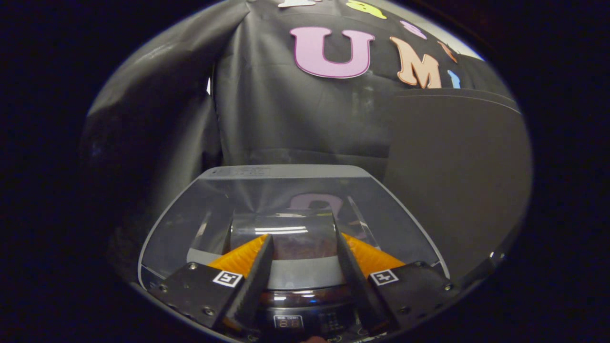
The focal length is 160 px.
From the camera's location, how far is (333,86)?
0.362 m

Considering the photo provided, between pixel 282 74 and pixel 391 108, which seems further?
pixel 391 108

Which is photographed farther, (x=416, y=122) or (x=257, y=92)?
(x=257, y=92)

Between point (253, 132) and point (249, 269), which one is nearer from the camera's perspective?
point (249, 269)

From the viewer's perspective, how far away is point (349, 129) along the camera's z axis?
0.423 m

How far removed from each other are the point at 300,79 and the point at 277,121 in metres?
0.152

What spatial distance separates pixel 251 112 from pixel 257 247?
393 mm

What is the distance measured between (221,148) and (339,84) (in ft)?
1.312

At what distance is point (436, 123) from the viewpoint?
0.154 m

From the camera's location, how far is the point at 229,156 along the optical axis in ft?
1.359

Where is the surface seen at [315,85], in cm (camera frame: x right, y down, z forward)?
(1.8, -29.1, 35.7)

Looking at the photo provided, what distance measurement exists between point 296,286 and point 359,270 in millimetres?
53

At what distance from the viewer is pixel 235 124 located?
37.8 cm

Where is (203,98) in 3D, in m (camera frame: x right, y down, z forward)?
(-0.295, -0.255, 0.306)

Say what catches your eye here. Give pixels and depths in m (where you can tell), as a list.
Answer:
- black cloth wall [295,118]: 0.397 m
- dark flat board [452,181]
- reddish-brown cloth [305,248]
- small top-loading washing machine [285,173]

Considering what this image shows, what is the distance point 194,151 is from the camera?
30.3 cm

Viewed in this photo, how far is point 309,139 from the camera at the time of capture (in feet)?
1.400

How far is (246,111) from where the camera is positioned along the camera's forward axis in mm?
368
